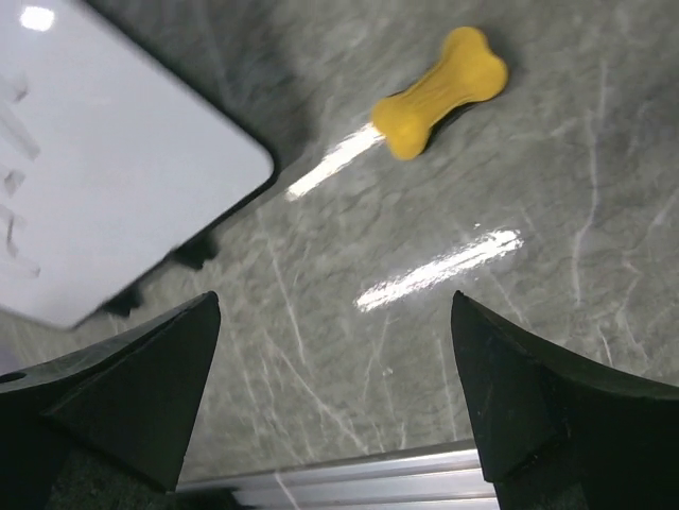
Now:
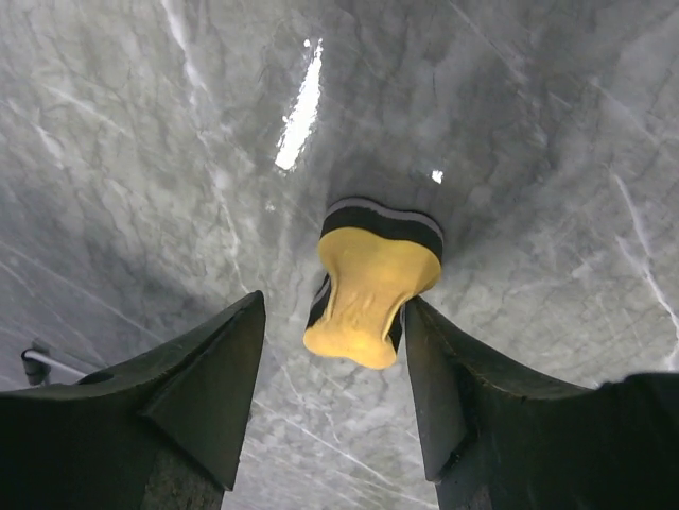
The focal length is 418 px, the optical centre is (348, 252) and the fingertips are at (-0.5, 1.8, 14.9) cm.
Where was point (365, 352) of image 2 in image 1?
[403, 138]
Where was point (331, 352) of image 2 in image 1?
[381, 128]
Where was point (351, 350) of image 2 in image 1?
[395, 132]
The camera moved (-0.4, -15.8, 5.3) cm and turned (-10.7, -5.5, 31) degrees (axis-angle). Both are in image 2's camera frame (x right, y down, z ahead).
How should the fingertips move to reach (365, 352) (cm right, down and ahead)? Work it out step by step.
Same point in image 1: (403, 138)
Lens distortion: small
Without the rotation = (403, 138) rotated by (10.7, 5.5, -31) degrees = (353, 26)
Shift in y = 26 - 352 = -326 px
Pixels from centre = 26 - 252 = -226 px
Depth = (focal length · move down - pixels from centre · move ahead) / shift = (418 · (-15.8) - (-226) · 5.3) / (-326) = (-6604.4 - (-1197.8)) / (-326) = -5406.6 / (-326) = 16.6 cm
Right of the camera = (x - centre x) · depth / focal length = (365 - 348) · 16.6 / 418 = 0.7 cm
Down from the camera = (y - centre y) · depth / focal length = (352 - 252) · 16.6 / 418 = 4.0 cm
From the fingertips = (right, down, depth) - fingertips = (0.7, 4.0, 16.6) - (-0.5, 1.8, 14.9) = (1.2, 2.2, 1.7) cm
Between the fingers? no
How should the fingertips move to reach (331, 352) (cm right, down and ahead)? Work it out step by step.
Same point in image 1: (381, 128)
Lens distortion: small
Without the rotation = (381, 128) rotated by (10.7, 5.5, -31) degrees = (327, 30)
Shift in y = 30 - 352 = -322 px
Pixels from centre = 30 - 252 = -222 px
Depth = (focal length · move down - pixels from centre · move ahead) / shift = (418 · (-15.8) - (-222) · 5.3) / (-322) = (-6604.4 - (-1176.6)) / (-322) = -5427.8 / (-322) = 16.9 cm
Right of the camera = (x - centre x) · depth / focal length = (331 - 348) · 16.9 / 418 = -0.7 cm
Down from the camera = (y - centre y) · depth / focal length = (352 - 252) · 16.9 / 418 = 4.0 cm
From the fingertips = (right, down, depth) - fingertips = (-0.7, 4.0, 16.9) - (-0.5, 1.8, 14.9) = (-0.2, 2.2, 2.0) cm
Between the fingers? no
